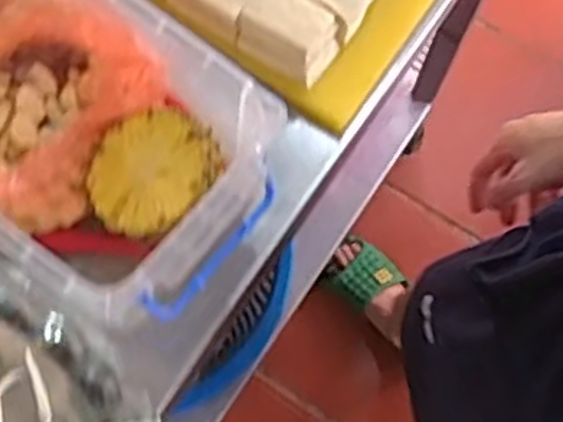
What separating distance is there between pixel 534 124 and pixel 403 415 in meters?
0.895

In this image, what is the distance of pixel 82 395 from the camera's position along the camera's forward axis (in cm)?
72.8

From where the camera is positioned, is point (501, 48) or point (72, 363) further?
point (501, 48)

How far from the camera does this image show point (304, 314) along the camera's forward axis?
151.7 cm

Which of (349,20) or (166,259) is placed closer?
(166,259)

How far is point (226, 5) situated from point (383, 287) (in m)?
0.822

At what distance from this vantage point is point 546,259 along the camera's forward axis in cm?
58.5

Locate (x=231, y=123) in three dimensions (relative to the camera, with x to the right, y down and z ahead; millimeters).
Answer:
(-43, -75, 777)

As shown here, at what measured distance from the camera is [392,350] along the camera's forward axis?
1.533 m

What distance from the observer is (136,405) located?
720 millimetres

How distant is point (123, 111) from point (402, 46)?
28.0 centimetres

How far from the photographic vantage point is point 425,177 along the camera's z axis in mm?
1827

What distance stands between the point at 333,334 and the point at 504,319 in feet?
2.994

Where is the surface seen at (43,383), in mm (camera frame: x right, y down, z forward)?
(-184, 133, 723)

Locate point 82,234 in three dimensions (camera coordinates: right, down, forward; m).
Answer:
(-0.164, 0.019, 0.757)

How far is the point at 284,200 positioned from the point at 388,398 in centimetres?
80.1

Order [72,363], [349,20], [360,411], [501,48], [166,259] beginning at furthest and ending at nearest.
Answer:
[501,48] > [360,411] > [349,20] > [72,363] > [166,259]

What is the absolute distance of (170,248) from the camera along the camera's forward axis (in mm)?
657

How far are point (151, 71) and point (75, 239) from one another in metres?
0.152

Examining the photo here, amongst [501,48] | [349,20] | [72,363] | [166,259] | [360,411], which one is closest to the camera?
[166,259]

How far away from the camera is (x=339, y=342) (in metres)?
1.522

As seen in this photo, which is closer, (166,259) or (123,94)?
(166,259)

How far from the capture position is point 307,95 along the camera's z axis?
82.9 cm
